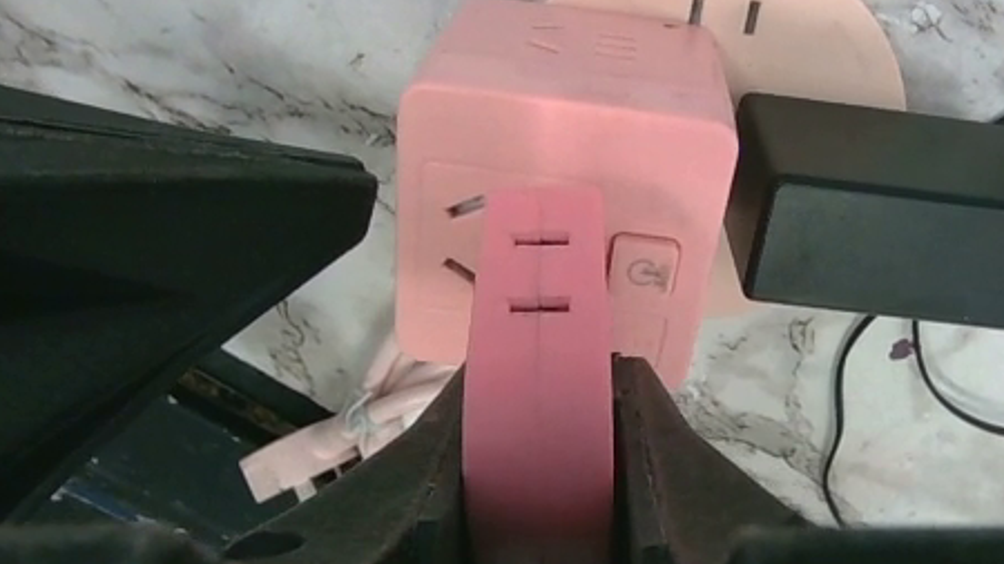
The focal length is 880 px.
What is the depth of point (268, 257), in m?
0.146
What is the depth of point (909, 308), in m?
0.185
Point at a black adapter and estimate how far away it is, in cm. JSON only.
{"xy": [866, 210], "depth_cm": 16.9}
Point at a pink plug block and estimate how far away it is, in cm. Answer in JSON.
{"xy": [538, 438], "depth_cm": 10.2}
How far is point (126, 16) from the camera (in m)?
0.230
